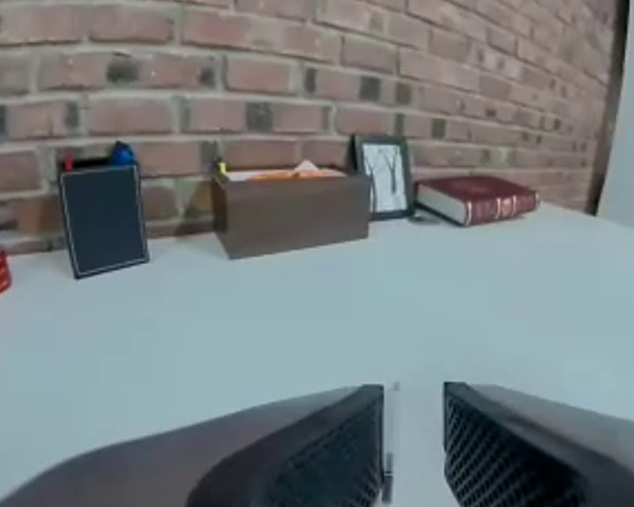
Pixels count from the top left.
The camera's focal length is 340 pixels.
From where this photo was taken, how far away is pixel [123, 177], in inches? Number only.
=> 14
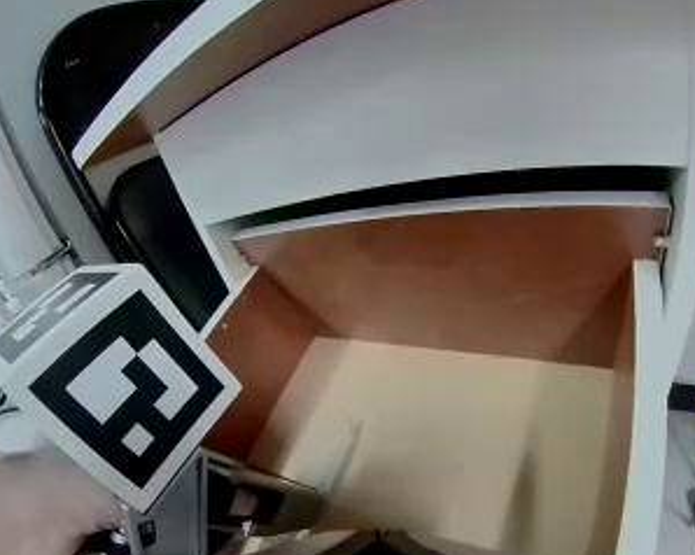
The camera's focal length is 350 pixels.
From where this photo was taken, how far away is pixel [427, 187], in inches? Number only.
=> 8
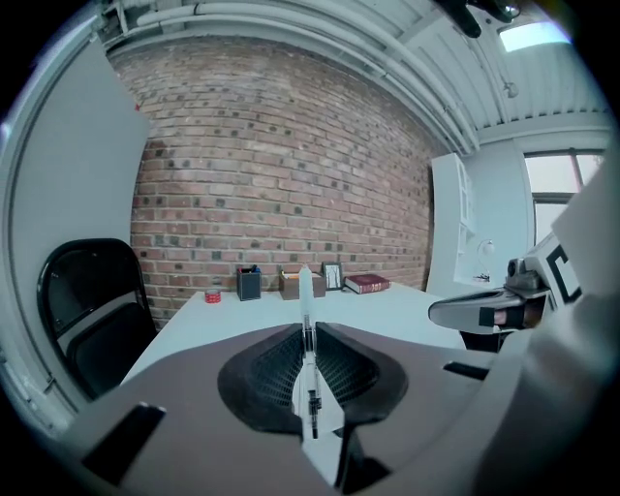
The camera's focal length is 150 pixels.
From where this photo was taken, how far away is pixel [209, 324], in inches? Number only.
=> 14
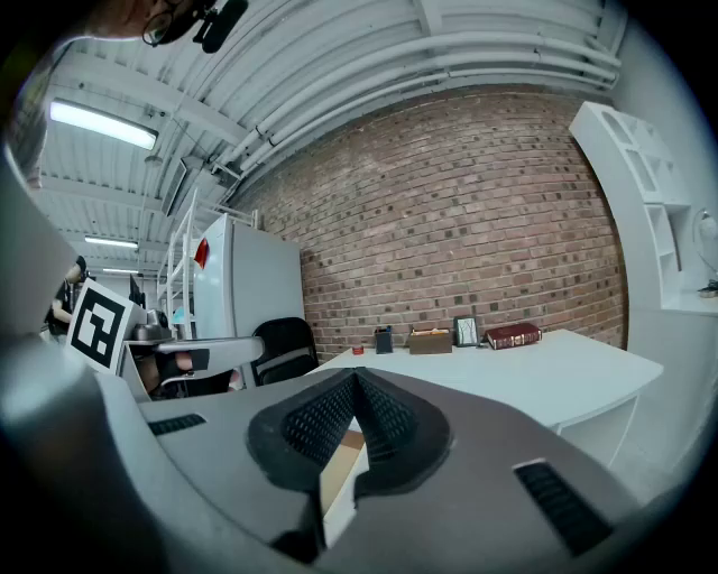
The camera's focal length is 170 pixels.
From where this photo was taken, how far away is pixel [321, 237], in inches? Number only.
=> 47
